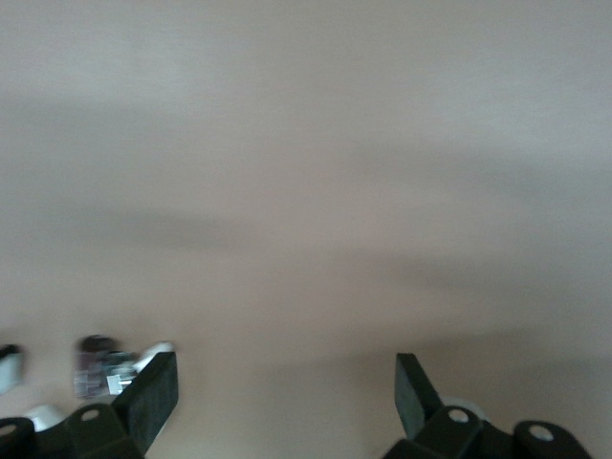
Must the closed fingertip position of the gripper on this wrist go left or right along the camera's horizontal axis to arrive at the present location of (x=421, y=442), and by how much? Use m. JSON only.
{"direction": "right", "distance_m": 0.039}

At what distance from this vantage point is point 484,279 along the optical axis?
1.181ft

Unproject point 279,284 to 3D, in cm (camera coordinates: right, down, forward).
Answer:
(-2.9, 5.0, 36.7)

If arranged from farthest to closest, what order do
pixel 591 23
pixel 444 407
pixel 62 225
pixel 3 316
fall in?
pixel 3 316, pixel 62 225, pixel 591 23, pixel 444 407

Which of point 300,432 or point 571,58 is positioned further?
point 300,432

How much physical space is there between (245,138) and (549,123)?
0.263 metres

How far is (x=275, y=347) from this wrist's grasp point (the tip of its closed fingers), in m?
0.233

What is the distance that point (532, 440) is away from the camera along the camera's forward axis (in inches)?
3.69

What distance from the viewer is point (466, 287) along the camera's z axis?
0.363 m

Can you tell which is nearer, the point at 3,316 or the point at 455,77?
the point at 455,77

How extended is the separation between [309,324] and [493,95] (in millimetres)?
270

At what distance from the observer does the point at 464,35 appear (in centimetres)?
29.6

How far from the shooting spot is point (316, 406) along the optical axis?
16.17 inches

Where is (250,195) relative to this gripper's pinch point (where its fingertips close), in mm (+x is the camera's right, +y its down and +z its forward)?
(-44, -97, 176)

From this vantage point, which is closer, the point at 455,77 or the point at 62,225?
the point at 455,77

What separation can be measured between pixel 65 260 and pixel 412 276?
343mm

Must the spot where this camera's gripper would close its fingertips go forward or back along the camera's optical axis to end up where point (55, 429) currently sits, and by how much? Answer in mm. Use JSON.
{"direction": "back", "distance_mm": 58}

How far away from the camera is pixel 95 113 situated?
0.322 meters

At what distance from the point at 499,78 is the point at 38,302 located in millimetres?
488

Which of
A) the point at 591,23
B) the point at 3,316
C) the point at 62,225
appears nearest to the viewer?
the point at 591,23

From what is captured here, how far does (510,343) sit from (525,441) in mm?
331

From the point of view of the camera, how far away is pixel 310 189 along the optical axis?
1.107 feet

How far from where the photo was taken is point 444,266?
0.357m

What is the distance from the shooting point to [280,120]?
0.320m

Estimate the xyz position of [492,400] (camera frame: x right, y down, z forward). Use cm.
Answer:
(20.2, 18.3, 40.3)

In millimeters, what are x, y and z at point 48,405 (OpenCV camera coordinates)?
(-299, 197, 421)

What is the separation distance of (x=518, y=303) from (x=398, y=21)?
286 mm
